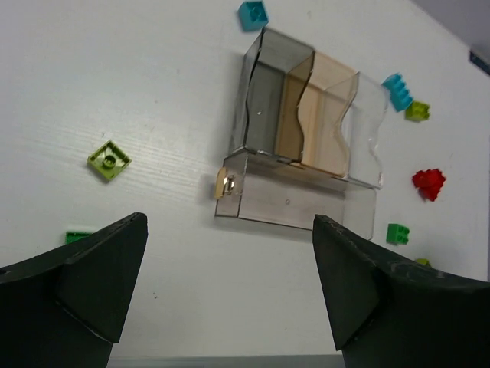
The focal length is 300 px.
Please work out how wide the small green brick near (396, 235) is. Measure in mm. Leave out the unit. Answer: 36
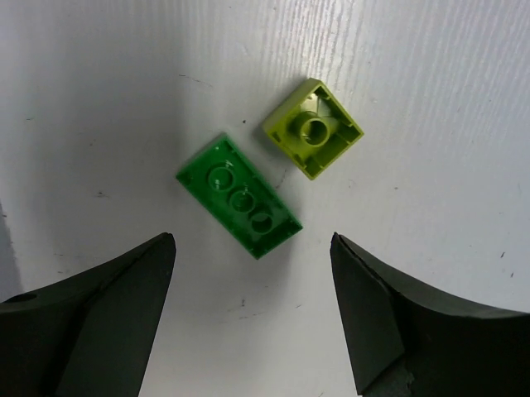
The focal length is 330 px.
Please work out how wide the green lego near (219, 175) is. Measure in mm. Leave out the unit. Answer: 31
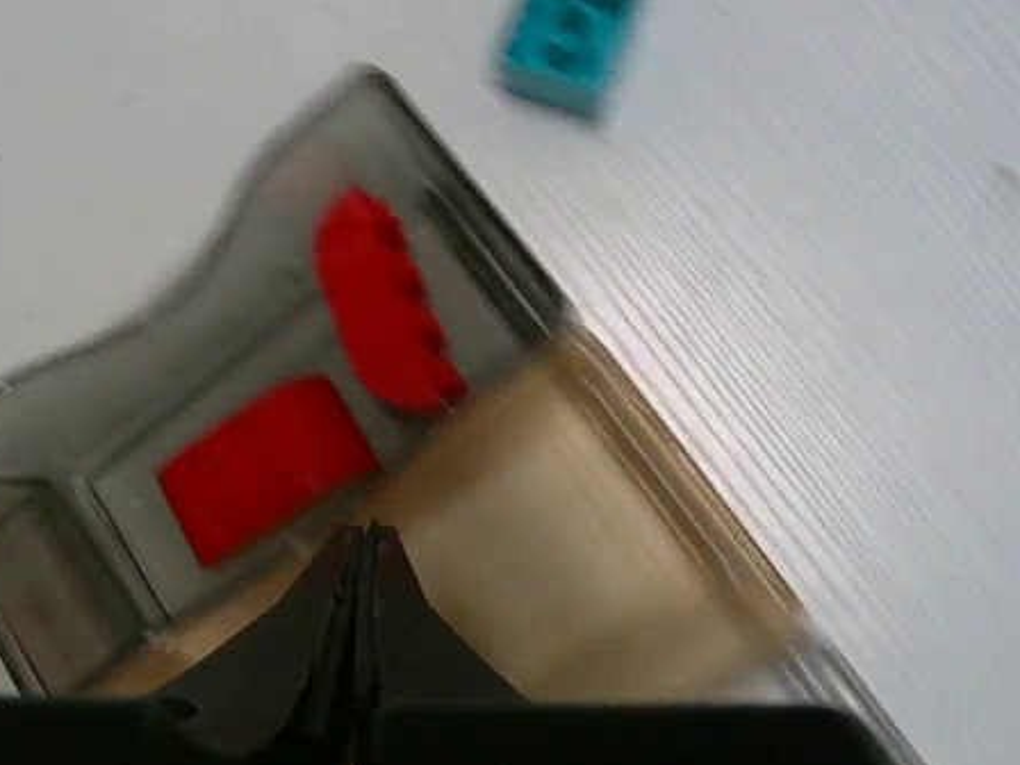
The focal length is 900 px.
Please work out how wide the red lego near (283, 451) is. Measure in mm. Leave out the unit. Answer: 33
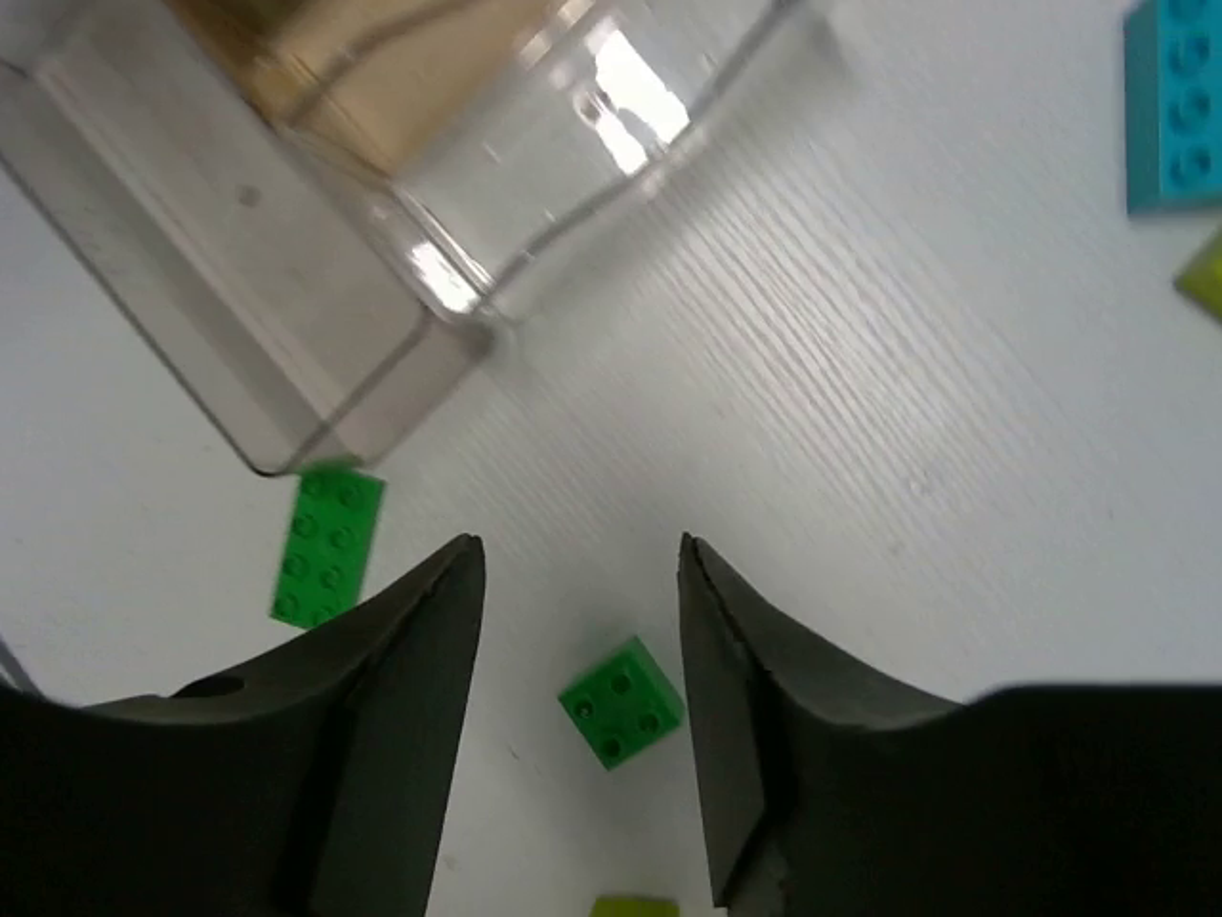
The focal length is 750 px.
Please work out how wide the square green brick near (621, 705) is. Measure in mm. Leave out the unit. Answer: 34
